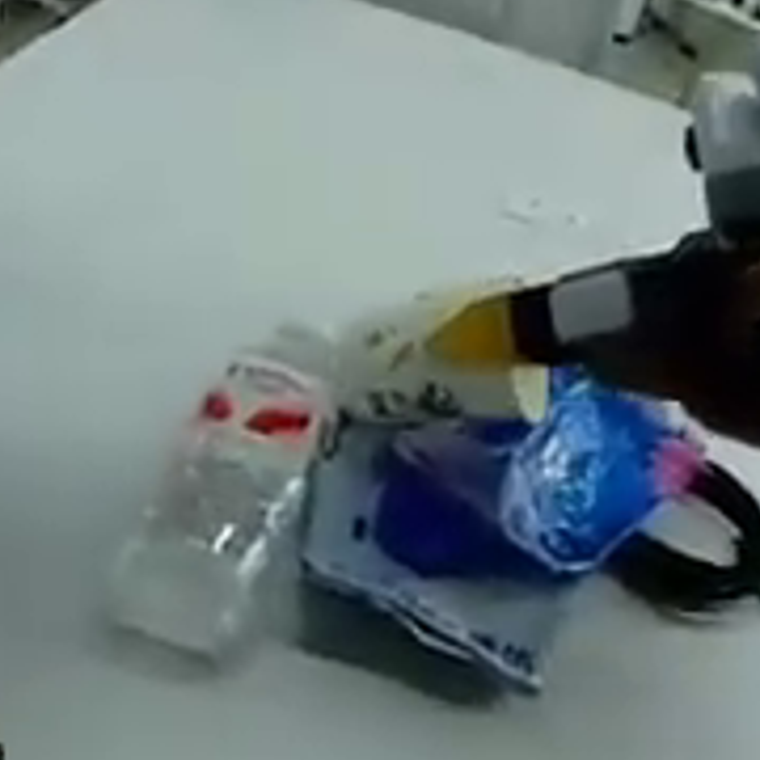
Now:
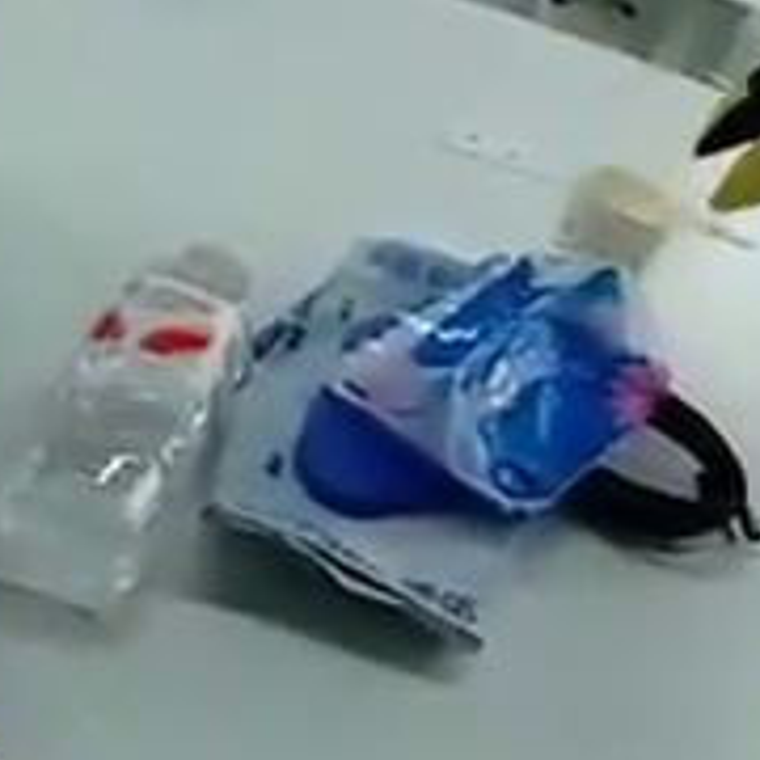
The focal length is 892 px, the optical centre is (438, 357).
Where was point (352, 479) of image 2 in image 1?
[425, 542]
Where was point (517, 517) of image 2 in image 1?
[565, 577]
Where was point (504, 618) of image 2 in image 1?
[557, 668]
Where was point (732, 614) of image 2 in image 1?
out of view
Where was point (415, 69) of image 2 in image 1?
[483, 133]
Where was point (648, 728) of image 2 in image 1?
out of view
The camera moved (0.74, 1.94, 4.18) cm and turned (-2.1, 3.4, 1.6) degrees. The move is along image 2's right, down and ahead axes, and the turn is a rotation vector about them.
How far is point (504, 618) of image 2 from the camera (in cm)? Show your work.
Same point in image 1: (557, 668)
Lens distortion: too large to triangulate
Estimated depth ≈ 31.6 cm
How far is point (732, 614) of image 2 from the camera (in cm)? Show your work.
Same point in image 1: out of view, so can't triangulate
Estimated depth ≈ 35.5 cm
